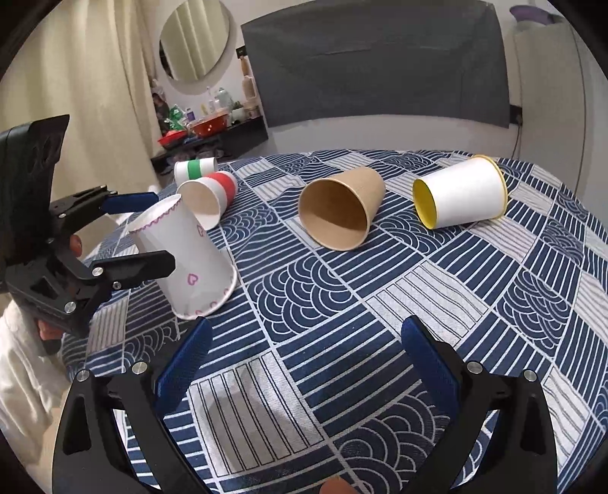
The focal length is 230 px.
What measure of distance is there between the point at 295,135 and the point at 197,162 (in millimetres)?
717

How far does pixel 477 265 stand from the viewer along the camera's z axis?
0.163 meters

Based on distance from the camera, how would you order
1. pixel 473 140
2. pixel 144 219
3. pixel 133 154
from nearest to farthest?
pixel 144 219, pixel 473 140, pixel 133 154

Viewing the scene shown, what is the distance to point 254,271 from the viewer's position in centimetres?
21.7

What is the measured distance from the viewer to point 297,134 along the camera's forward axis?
1017mm

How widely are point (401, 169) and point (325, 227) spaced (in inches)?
7.85

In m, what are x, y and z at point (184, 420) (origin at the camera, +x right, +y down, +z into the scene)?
(-0.080, 0.113, 0.112)

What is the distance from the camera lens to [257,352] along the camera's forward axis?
15.0cm

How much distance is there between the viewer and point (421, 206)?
0.223 metres

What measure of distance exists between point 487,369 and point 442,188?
0.154 m

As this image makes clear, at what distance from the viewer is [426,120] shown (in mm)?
742

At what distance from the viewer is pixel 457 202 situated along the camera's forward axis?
0.580 feet

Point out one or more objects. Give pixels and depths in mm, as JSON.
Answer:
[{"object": "yellow-lined cup", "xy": [464, 194], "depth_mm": 173}, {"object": "heart-printed cup", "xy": [186, 258], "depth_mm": 159}, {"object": "brown cup", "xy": [342, 209], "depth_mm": 248}, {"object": "red-banded cup", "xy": [209, 194], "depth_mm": 284}, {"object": "table", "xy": [380, 304], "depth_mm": 161}]

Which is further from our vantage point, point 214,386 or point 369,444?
point 214,386

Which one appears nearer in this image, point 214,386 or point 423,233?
point 214,386

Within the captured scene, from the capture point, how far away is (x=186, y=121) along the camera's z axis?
1.073 m

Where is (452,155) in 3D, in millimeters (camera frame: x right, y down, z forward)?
(284, -186, 351)

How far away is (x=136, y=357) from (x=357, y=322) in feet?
0.639
